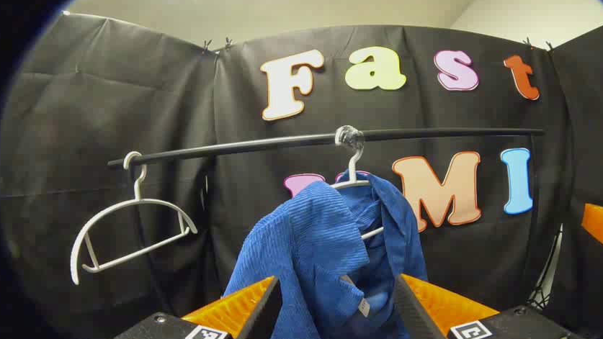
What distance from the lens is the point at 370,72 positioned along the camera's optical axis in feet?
2.548

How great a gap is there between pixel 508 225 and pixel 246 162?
1021 millimetres

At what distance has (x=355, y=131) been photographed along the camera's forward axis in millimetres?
318

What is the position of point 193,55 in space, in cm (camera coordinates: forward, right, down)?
(89.2, -53.9, -60.9)

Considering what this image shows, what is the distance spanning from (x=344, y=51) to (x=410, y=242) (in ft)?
2.802

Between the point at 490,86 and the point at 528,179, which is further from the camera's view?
the point at 490,86

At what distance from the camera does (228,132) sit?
0.910 m

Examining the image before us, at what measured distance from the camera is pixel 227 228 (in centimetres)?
84.6

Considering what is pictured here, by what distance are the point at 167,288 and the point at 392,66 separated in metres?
1.190

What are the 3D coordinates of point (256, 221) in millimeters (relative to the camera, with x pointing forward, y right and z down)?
(826, -172, 216)

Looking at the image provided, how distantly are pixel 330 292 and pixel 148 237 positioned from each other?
1.931 feet

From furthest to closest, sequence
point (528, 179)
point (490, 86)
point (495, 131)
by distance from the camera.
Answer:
1. point (490, 86)
2. point (528, 179)
3. point (495, 131)

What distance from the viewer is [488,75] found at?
0.646 m

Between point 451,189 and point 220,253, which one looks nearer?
point 451,189

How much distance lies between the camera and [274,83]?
887 mm

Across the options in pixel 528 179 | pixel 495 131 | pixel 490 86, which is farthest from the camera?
pixel 490 86

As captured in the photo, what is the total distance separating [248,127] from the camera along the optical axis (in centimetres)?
88.7

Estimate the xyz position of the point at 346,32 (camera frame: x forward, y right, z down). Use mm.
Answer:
(844, 175, -695)

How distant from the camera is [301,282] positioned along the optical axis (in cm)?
24.0

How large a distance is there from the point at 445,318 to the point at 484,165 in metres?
0.809

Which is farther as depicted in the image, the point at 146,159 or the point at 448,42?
the point at 448,42

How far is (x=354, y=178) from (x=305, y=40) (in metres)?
0.899

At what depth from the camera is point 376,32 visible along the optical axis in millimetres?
803
